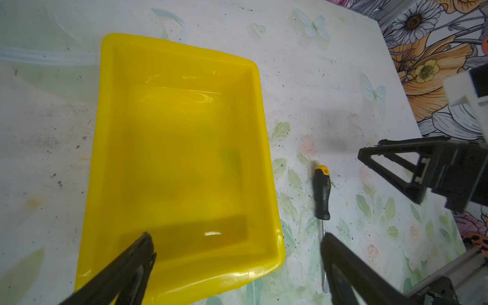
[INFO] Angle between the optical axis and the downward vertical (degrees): 27
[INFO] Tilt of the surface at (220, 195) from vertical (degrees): 89
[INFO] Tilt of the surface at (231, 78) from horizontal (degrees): 89
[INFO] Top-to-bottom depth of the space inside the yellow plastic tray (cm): 7.2
